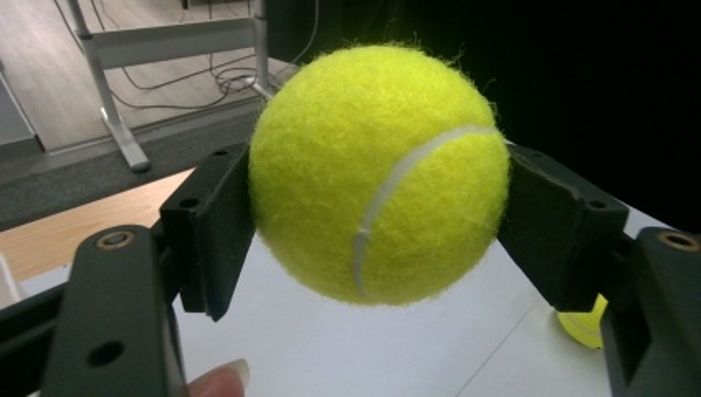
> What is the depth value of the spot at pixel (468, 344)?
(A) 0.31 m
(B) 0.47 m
A
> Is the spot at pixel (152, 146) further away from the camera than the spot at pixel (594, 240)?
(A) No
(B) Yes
B
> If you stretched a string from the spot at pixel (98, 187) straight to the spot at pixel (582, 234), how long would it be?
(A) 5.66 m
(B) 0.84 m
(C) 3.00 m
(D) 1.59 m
D
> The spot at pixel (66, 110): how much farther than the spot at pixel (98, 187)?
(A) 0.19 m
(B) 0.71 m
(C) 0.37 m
C
